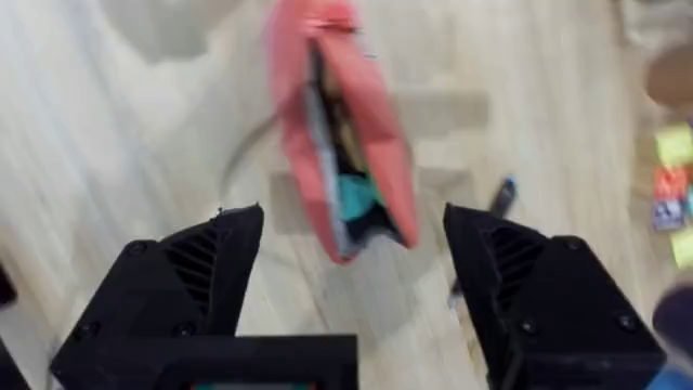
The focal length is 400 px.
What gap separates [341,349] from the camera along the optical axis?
9.7cm

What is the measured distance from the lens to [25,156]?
14.22 inches

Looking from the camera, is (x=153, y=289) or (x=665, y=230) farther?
(x=665, y=230)

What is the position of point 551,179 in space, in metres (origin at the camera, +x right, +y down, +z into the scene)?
(0.193, -0.010, 0.383)

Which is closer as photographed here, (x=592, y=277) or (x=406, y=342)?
(x=592, y=277)

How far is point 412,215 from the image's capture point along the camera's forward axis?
301 mm

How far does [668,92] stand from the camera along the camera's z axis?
345 millimetres

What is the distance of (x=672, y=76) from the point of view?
13.20 inches

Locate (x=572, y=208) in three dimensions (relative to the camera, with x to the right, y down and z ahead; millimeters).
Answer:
(218, 19, 391)

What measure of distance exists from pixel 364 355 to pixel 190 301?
0.342 metres

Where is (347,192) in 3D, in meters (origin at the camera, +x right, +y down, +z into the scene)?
(-0.004, 0.003, 0.345)

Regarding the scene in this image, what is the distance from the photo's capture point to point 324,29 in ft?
0.835

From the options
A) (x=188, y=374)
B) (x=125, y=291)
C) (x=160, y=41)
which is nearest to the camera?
(x=188, y=374)

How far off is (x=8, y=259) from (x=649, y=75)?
627 millimetres

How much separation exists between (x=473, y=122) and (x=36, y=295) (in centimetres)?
45.9

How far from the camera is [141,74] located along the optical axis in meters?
0.348

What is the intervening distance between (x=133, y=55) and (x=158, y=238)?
17.0cm

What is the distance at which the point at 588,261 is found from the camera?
0.126 m

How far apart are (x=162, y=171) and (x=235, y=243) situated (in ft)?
0.826

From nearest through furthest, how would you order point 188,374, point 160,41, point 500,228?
point 188,374 < point 500,228 < point 160,41

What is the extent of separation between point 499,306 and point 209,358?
0.084 m

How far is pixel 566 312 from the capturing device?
10.9 centimetres

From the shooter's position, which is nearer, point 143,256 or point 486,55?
point 143,256
